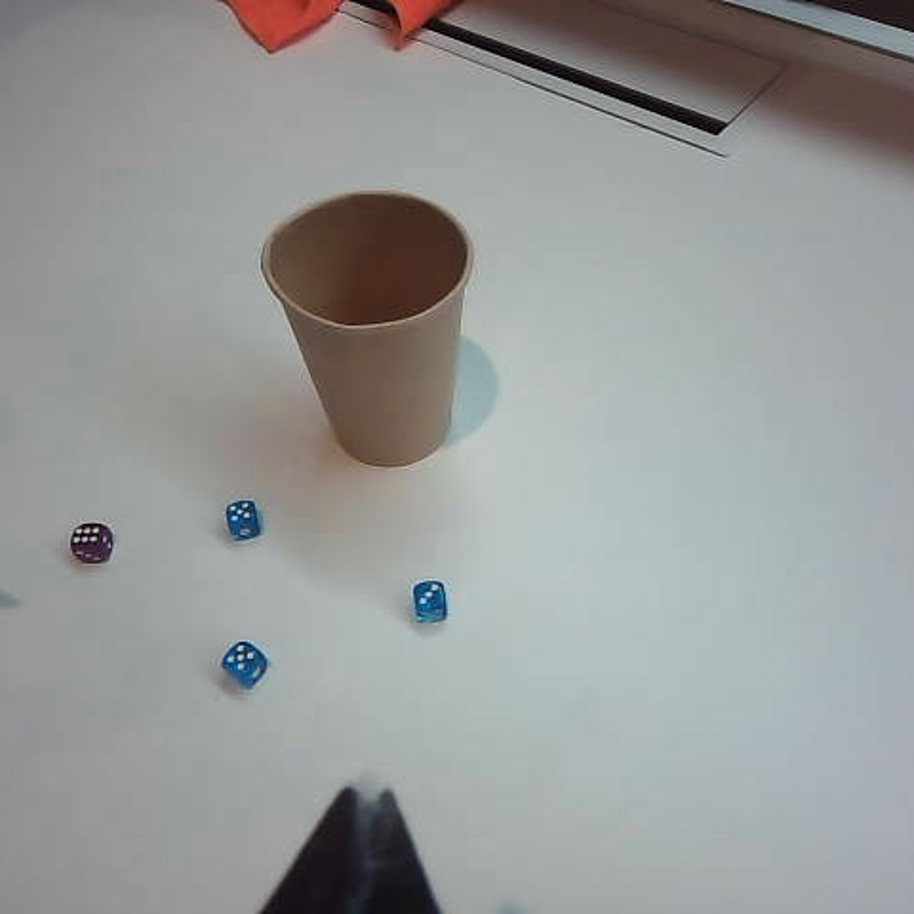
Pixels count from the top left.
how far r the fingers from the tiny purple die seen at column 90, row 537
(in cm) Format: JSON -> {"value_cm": 27.7}
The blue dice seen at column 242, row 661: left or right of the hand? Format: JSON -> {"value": "left"}
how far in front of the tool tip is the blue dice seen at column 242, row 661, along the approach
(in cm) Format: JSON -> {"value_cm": 15.9}
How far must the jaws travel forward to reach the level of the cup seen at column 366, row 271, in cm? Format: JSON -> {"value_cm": 28.0}
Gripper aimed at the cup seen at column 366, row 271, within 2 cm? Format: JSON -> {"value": false}
